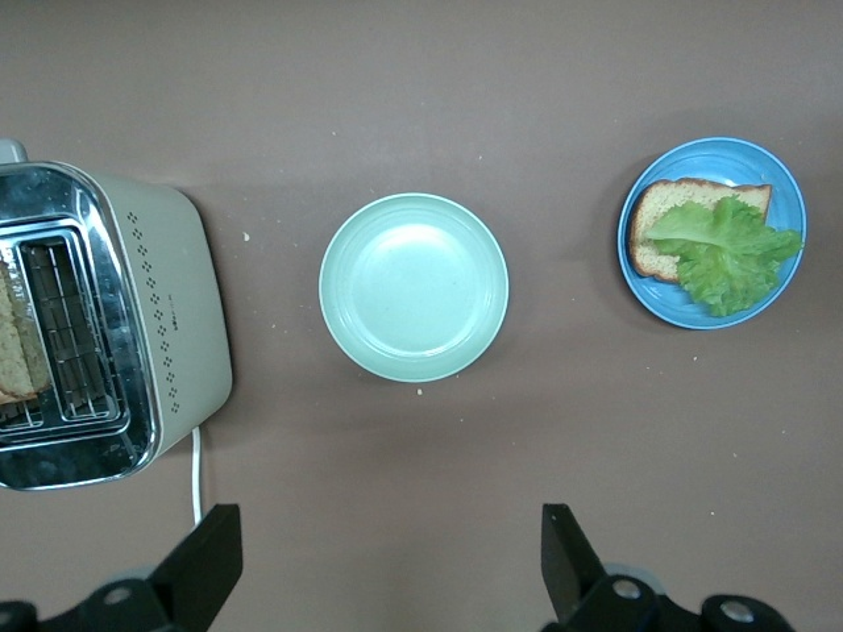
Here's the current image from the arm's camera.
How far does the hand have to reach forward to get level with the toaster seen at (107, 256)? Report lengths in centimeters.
About 21.6 centimeters
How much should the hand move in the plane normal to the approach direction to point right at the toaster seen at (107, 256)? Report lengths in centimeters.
Left by 22.4 centimeters; up by 9.2 centimeters
